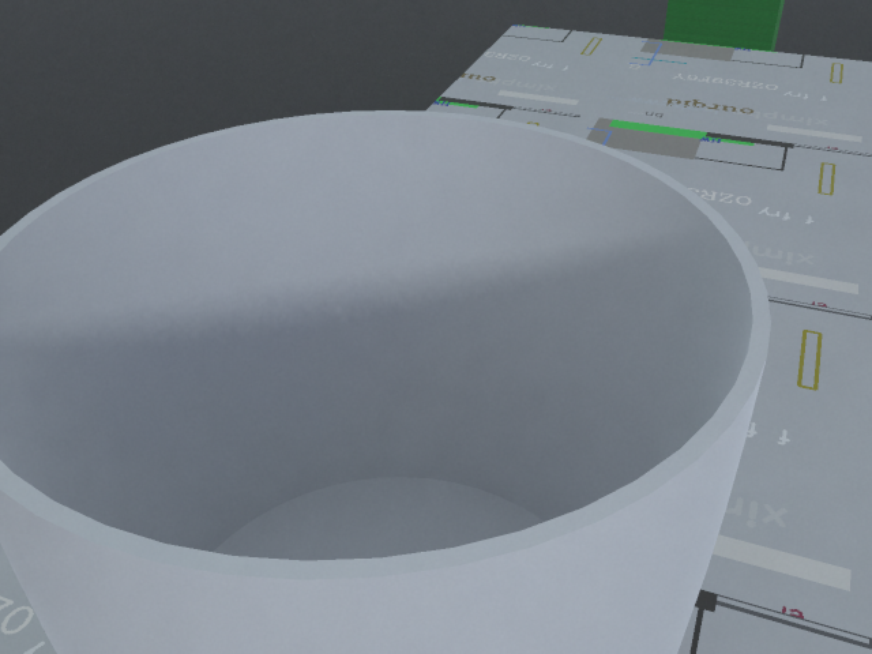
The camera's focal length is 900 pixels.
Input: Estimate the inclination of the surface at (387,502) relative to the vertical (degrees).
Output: 90 deg
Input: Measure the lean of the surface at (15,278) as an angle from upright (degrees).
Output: 0 deg
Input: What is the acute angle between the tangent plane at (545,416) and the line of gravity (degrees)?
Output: 5 deg
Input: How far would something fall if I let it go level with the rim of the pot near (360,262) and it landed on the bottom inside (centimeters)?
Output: 15.1 centimeters
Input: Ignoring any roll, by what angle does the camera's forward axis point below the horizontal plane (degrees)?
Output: 36 deg
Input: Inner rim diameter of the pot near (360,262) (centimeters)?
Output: 18.0 centimeters
